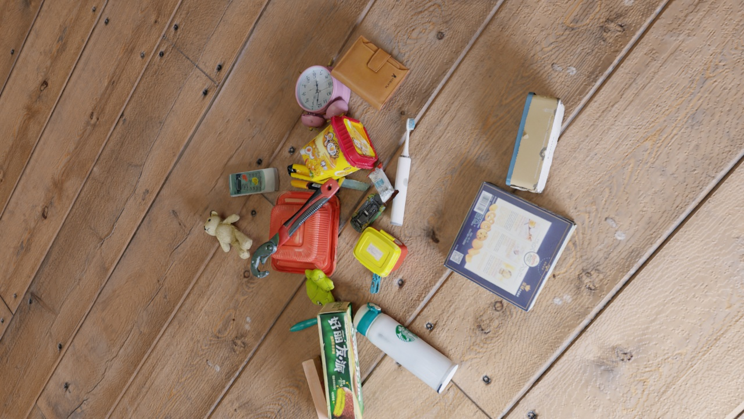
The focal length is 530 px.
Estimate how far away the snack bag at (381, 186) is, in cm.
110.1
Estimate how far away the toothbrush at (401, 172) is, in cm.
109.5
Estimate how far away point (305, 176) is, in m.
1.17
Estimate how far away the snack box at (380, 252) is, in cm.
108.3
